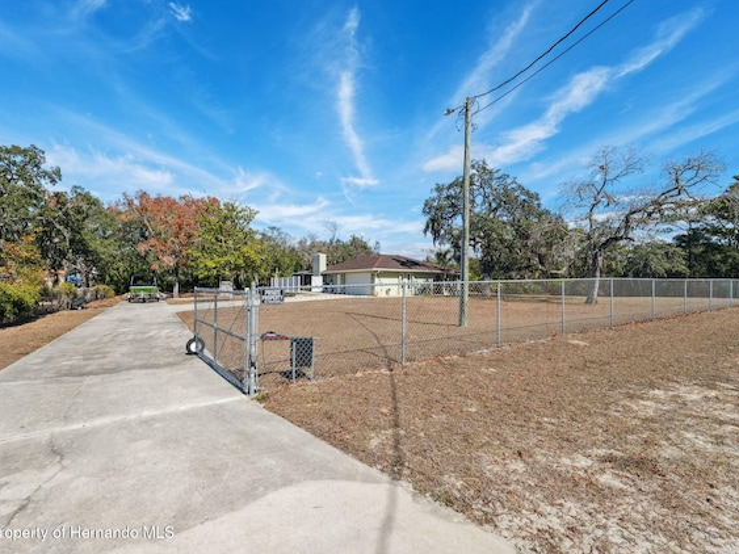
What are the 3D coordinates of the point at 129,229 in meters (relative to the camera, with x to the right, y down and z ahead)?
(-25.79, -5.11, 38.76)

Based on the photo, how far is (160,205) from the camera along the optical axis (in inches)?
1417

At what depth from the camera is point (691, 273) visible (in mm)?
37139

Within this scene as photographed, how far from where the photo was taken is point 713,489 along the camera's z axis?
3.05 m

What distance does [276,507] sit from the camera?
2.72m

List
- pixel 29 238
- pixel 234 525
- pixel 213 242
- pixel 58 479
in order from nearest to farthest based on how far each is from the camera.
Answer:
pixel 234 525
pixel 58 479
pixel 29 238
pixel 213 242

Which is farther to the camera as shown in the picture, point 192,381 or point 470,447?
point 192,381

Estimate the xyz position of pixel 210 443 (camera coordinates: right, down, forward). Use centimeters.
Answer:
(-168, 175, 383)

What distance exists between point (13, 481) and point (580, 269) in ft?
106

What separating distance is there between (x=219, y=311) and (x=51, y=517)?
51.8 feet

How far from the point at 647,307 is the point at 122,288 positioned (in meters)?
47.0

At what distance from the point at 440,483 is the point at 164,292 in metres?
46.4

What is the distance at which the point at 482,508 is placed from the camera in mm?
2753

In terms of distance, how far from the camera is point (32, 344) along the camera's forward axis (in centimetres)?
959

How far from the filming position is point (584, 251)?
81.1 feet

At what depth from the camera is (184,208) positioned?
3627cm

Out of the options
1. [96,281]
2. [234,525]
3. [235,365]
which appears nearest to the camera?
[234,525]

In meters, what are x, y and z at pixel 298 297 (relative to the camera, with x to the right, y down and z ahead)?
(-6.41, 1.85, 33.05)

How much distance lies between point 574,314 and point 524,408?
1261cm

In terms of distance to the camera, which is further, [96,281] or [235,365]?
[96,281]

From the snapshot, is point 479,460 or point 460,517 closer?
point 460,517

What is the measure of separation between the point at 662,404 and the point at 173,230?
37.9 meters

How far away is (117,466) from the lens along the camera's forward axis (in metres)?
3.30
